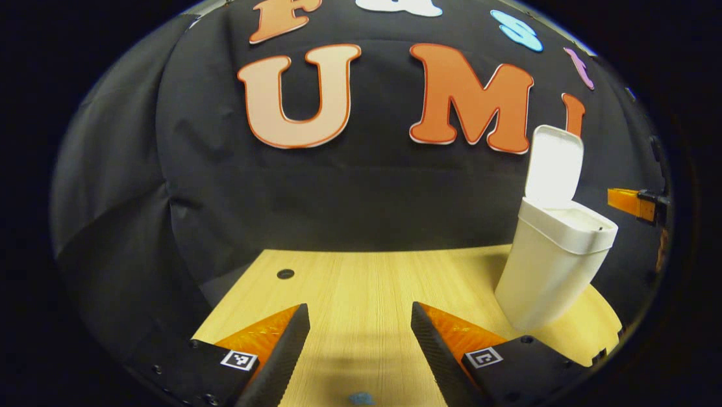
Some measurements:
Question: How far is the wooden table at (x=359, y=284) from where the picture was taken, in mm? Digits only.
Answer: 450

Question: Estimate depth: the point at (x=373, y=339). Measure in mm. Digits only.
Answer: 292

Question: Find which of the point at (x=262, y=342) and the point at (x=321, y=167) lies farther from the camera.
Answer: point at (x=321, y=167)

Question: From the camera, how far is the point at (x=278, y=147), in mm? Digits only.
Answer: 471

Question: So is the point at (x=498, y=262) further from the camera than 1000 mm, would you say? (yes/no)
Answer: no

